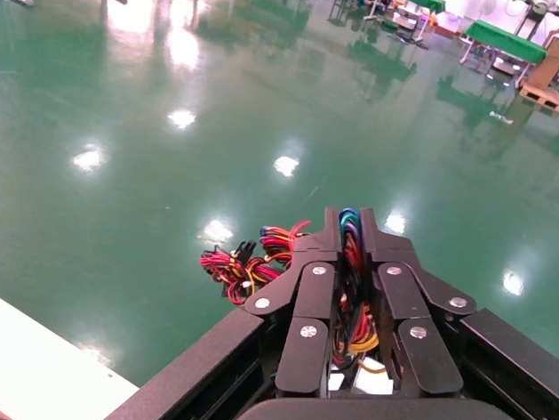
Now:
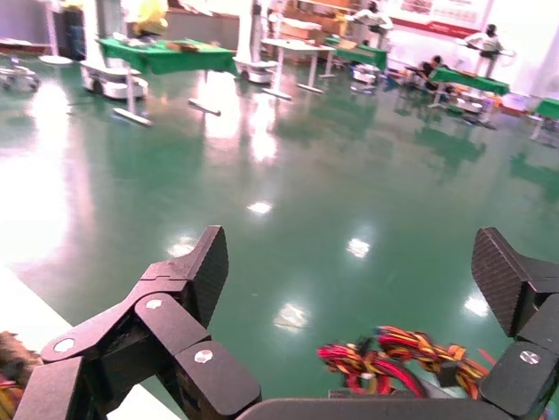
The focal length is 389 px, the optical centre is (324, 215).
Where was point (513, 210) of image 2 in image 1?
[435, 132]
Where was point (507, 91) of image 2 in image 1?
[442, 9]
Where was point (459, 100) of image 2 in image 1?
[395, 14]
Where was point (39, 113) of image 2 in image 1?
out of view
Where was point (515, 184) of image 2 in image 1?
[439, 107]
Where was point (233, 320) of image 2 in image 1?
[144, 235]
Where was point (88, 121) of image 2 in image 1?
out of view
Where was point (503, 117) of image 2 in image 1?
[436, 37]
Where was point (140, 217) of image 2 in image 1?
[27, 119]
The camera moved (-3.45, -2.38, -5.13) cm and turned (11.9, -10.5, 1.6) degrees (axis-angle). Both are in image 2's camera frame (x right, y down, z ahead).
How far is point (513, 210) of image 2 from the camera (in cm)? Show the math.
In image 1: (435, 132)
Lens distortion: small
With the camera's turn undone = (435, 132) rotated by (-11.9, 10.5, -1.6) degrees = (512, 207)
Shift in y = 207 − 210 = -3 px, too small to triangulate
Depth by eye ≈ 309.2 cm
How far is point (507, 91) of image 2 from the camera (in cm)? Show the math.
In image 1: (442, 9)
Lens distortion: small
With the camera's turn undone = (442, 9) rotated by (-11.9, 10.5, -1.6) degrees = (506, 89)
Shift in y = 89 − 91 = -2 px, too small to triangulate
Depth by eye ≈ 531.6 cm
